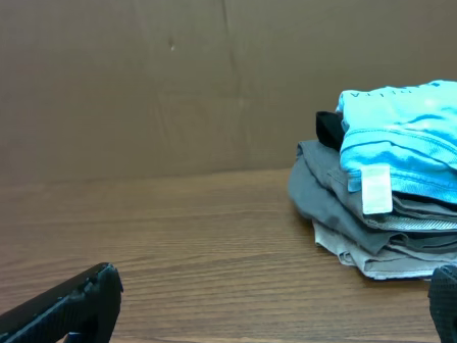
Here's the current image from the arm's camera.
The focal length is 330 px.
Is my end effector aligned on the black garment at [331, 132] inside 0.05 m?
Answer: No
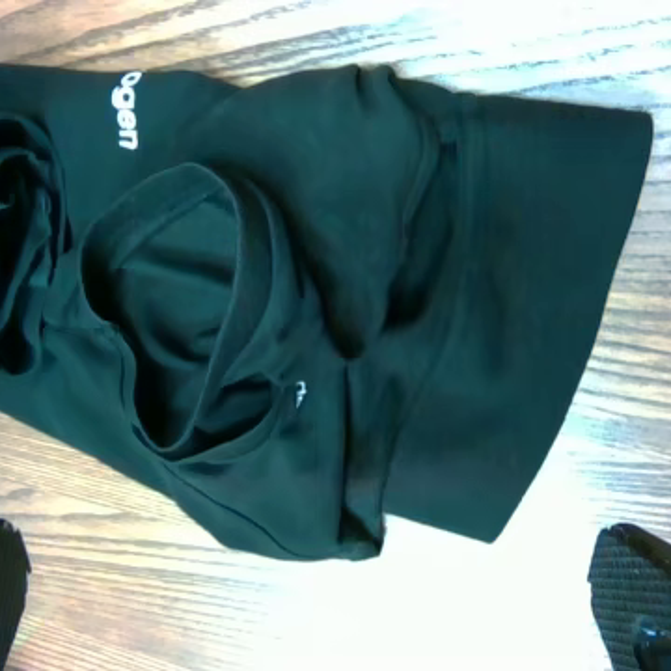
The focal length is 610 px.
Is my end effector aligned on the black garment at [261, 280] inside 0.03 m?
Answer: Yes
